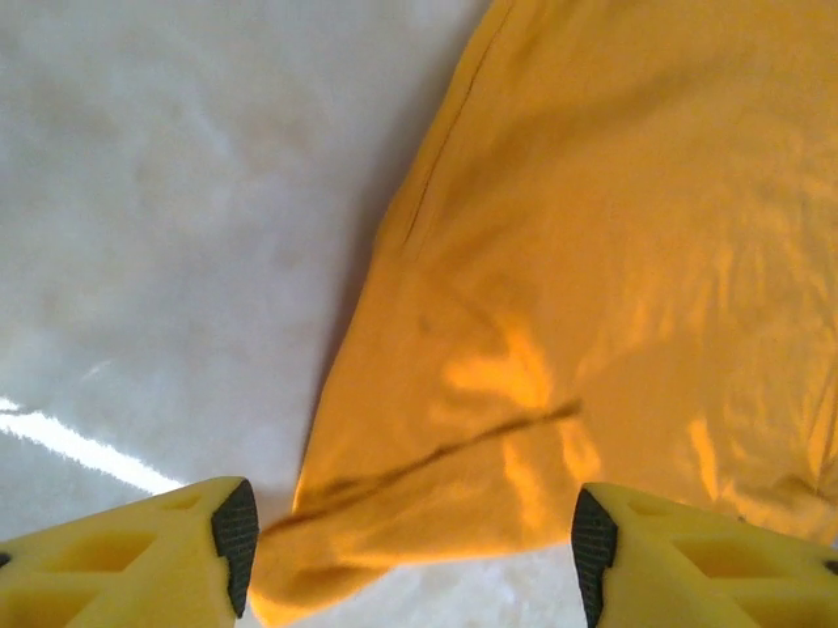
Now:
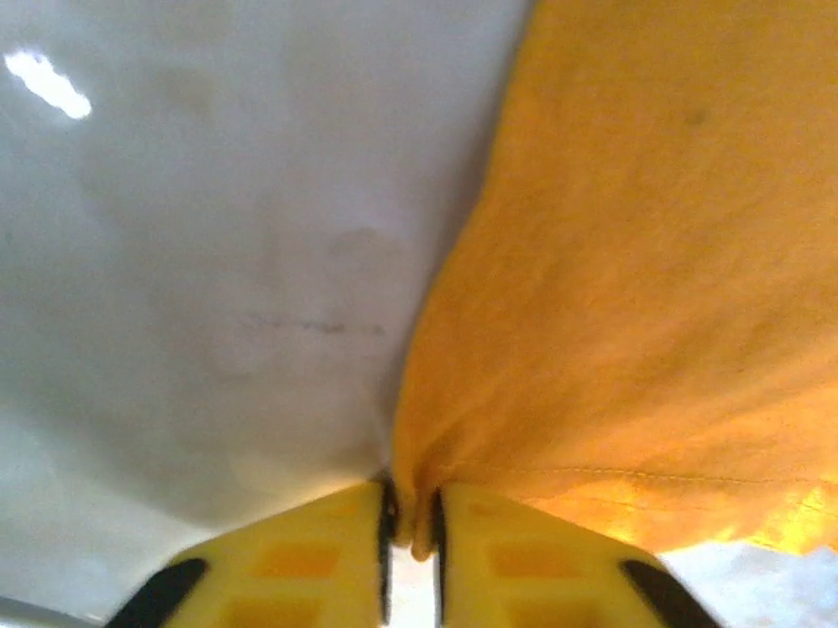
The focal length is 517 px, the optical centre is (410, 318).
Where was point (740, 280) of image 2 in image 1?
[325, 438]
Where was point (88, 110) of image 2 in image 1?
out of view
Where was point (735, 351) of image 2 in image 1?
[341, 469]
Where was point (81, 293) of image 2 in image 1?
out of view
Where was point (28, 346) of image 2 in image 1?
out of view
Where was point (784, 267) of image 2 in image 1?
[344, 427]
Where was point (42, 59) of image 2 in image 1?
out of view
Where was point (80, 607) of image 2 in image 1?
out of view
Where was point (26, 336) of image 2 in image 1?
out of view
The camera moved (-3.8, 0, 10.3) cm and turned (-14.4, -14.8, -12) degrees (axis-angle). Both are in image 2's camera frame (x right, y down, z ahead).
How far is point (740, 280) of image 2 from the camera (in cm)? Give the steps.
In image 1: (325, 438)
Lens distortion: small
Corrected for the turn = (325, 438) rotated by (14.4, 14.8, 12) degrees = (451, 300)
Shift in x = 451 - 740 = -289 px
Pixels from centre = 451 - 410 = 41 px
Depth = (focal length × move right - pixels from centre × move ahead) / shift = (517 × (-3.8) - 41 × 10.3) / (-289) = (-1964.6 - 422.3) / (-289) = -2386.9 / (-289) = 8.3 cm
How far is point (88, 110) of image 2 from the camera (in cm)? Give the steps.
In image 1: out of view, so can't triangulate
Depth by eye ≈ 5.3 cm
